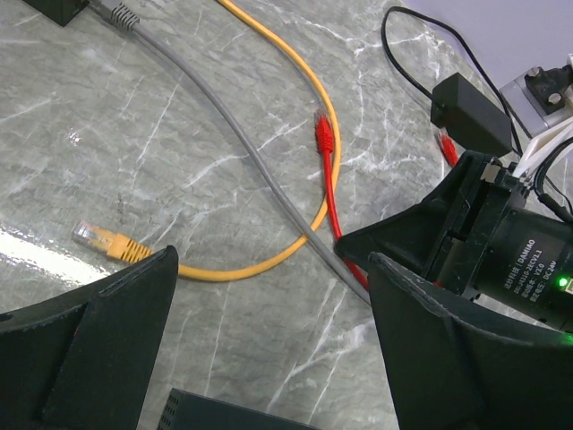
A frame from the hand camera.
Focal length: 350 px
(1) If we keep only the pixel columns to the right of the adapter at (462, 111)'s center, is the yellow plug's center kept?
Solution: no
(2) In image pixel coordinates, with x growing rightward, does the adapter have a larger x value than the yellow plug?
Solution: yes
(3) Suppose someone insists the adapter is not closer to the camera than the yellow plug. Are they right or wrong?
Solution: right
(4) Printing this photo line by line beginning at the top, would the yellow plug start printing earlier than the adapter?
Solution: no
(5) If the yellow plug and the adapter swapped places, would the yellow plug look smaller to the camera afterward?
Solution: yes
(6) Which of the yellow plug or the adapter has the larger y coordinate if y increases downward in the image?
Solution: the yellow plug
